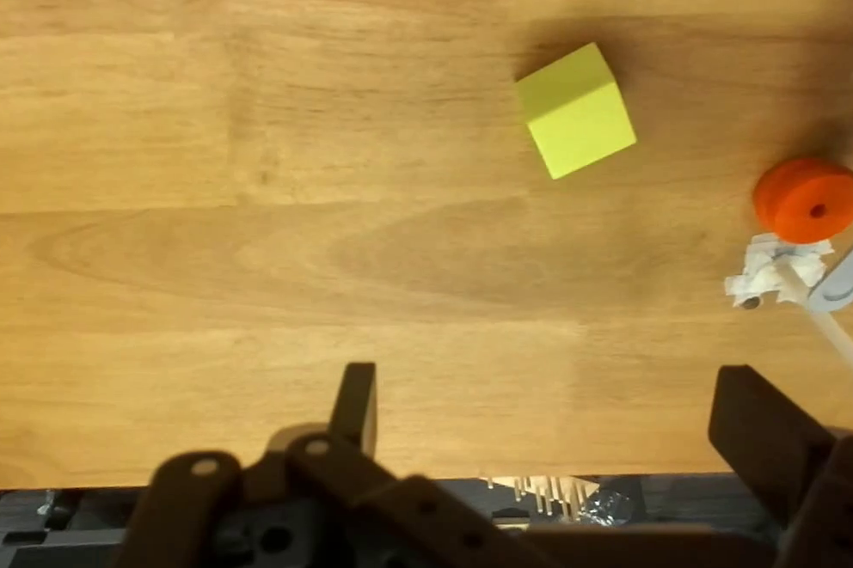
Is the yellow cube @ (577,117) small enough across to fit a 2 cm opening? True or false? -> false
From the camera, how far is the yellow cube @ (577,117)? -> 23.0 cm
